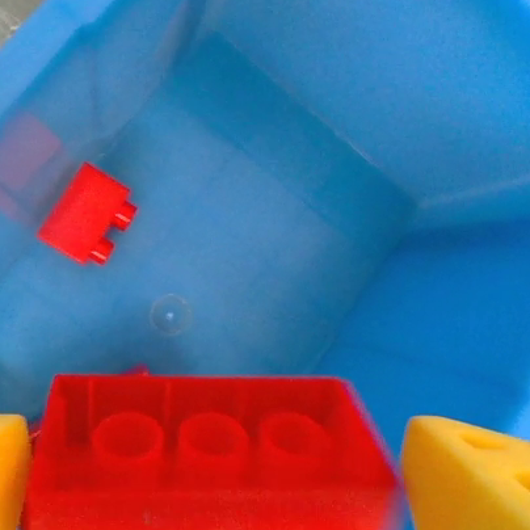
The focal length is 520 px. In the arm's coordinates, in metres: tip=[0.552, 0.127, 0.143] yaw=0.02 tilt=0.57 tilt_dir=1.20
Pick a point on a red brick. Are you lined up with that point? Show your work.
Red brick: at (210, 451)
Spot straight below the gripper: (215, 440)
Gap right in the picture ≈ -0.001 m
Gap up in the picture ≈ -0.003 m
Picture right, in the arm's axes = (cos(yaw), sin(yaw)) = (cos(0.02), sin(0.02)) = (1.000, 0.020)
Picture up, in the arm's axes = (-sin(yaw), cos(yaw)) = (-0.020, 1.000)
Move = gap right × picture right + gap up × picture up = -0.001 × (1.000, 0.020) + (-0.003) × (-0.020, 1.000) = (-0.001, -0.003) m
New position = tip + move = (0.552, 0.127) + (-0.001, -0.003) = (0.551, 0.124) m
Distance to move = √((-0.001)² + (-0.003)²) = 0.003 m
Lined up (within 0.02 m)? 0.003 < 0.02, so yes
